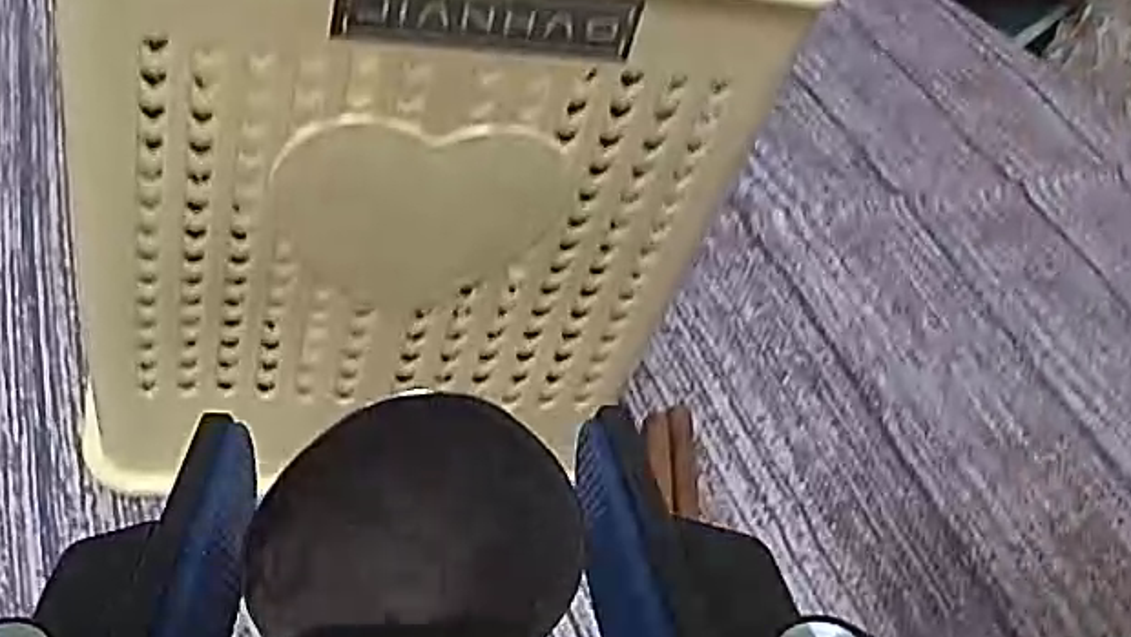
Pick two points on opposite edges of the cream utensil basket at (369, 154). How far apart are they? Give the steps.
Actual size ≈ 13.3 cm
Opposite edges: (67, 143), (780, 85)
Size in the image = √((780 − 67)² + (143 − 85)²) = 715 px
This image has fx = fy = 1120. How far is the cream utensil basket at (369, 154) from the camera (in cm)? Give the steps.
Depth = focal length × actual size / size in the image = 1120 × 13.3 / 715 = 20.8 cm
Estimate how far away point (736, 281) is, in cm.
36.3
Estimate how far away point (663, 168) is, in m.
0.215
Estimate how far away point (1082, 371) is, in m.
0.354
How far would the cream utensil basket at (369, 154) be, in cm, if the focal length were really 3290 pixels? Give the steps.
Depth = focal length × actual size / size in the image = 3290 × 13.3 / 715 = 61.2 cm
